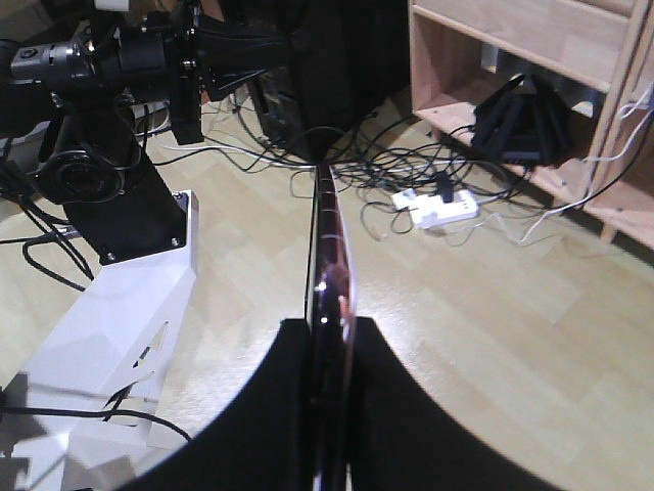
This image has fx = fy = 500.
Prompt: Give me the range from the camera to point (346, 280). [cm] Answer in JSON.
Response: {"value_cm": 10.8}

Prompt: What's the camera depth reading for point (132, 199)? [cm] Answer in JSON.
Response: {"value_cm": 48.9}

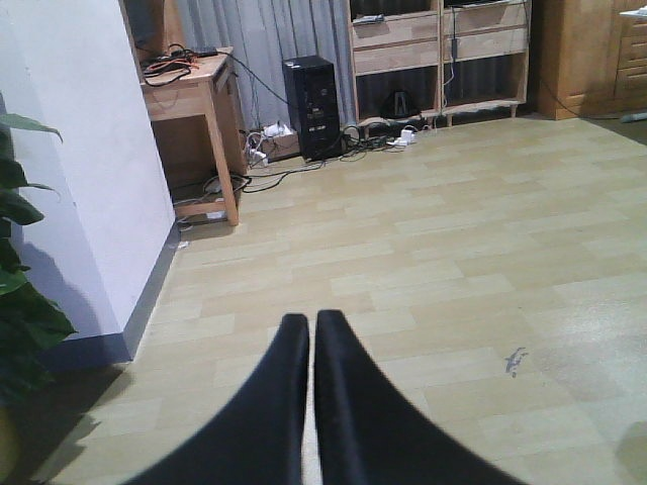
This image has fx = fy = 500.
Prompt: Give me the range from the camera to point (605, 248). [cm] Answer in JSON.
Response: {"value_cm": 161.0}

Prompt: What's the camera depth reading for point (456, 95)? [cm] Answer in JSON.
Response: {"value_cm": 377.0}

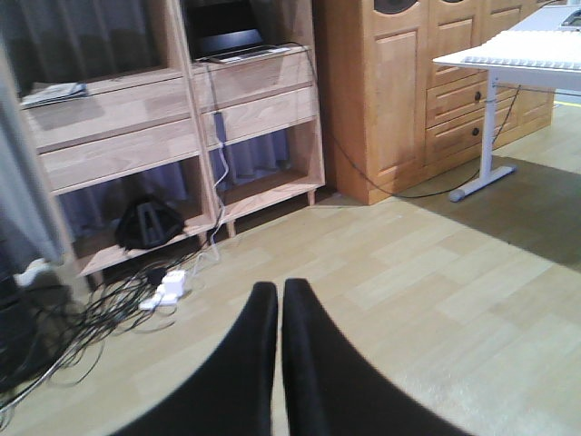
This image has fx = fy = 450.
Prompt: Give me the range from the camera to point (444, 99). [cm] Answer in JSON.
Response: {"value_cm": 226.8}

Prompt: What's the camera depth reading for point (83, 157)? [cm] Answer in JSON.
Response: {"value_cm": 159.7}

